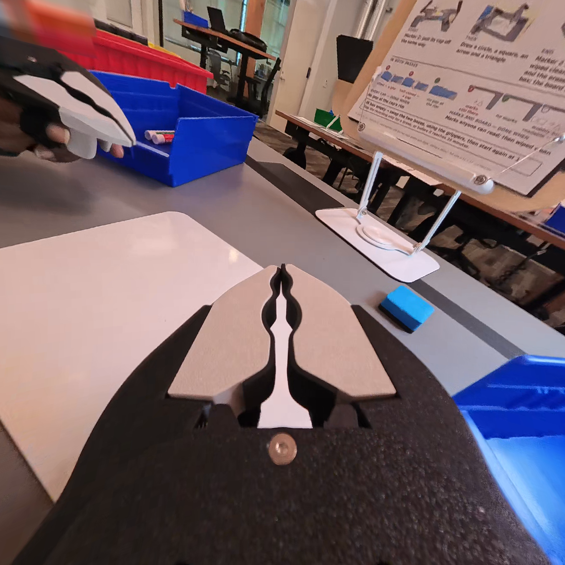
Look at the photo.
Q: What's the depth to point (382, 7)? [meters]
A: 3.688 m.
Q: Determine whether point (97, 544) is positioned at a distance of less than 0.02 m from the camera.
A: Nope.
